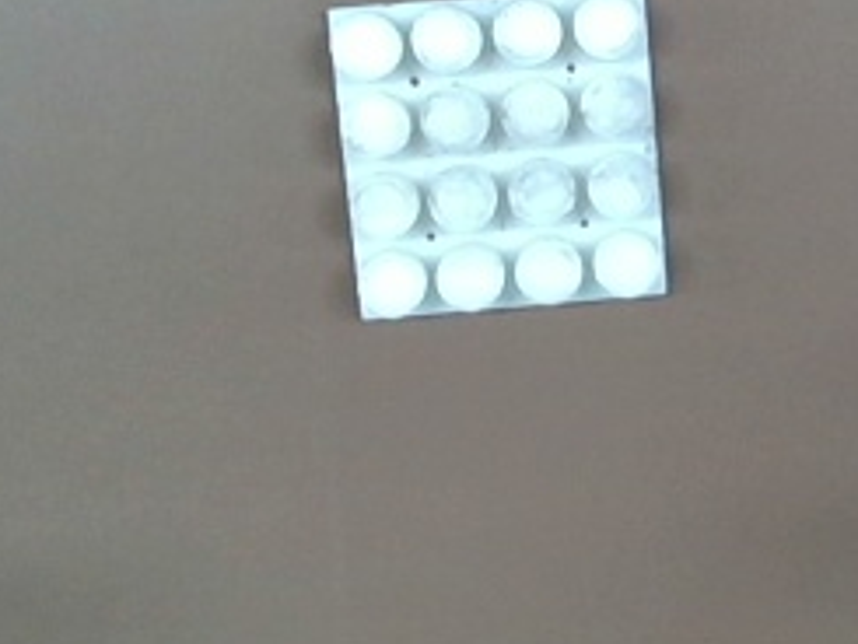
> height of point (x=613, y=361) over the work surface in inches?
0.0 in.
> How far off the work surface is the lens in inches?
22.0 in.
